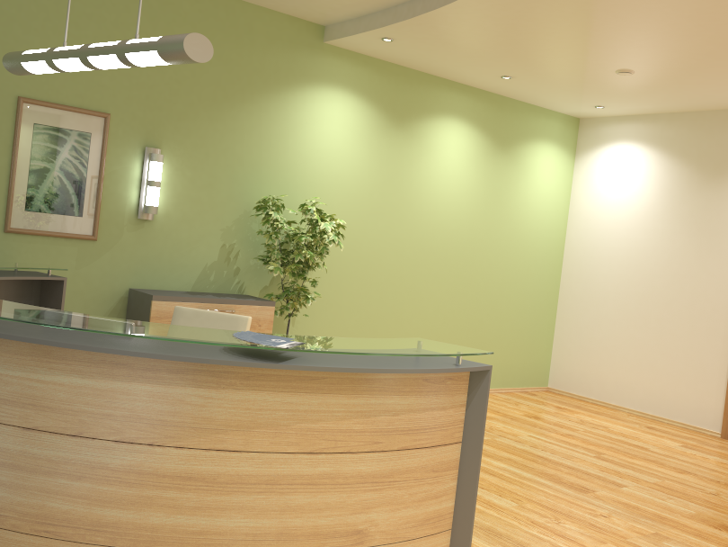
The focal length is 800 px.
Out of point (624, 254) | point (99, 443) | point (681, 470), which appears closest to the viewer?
point (99, 443)

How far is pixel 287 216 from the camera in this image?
7.27m

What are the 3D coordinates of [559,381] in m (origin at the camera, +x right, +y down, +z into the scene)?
(2.36, 1.30, 9.80)

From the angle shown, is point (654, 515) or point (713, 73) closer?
point (654, 515)

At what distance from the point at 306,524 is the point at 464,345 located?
598 centimetres

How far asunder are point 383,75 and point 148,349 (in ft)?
18.0

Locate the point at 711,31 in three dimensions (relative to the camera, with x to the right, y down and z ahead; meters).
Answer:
(2.50, -1.75, 5.83)

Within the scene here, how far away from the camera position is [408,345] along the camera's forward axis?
3428 mm

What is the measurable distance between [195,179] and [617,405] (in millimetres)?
5470

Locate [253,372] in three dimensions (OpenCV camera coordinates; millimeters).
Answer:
(-411, 367, 2965)

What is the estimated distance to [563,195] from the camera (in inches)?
384

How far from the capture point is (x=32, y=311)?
309 cm

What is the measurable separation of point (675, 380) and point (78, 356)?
728 cm

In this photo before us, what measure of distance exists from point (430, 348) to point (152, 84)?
13.0ft

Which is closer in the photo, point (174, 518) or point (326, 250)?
point (174, 518)

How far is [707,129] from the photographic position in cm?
854

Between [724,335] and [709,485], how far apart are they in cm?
245

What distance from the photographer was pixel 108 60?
145 inches

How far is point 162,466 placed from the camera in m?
2.92

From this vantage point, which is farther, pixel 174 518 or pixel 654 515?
pixel 654 515

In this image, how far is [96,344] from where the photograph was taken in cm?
287

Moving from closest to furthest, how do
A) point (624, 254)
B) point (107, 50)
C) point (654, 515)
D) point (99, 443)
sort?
1. point (99, 443)
2. point (107, 50)
3. point (654, 515)
4. point (624, 254)

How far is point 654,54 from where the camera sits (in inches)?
260
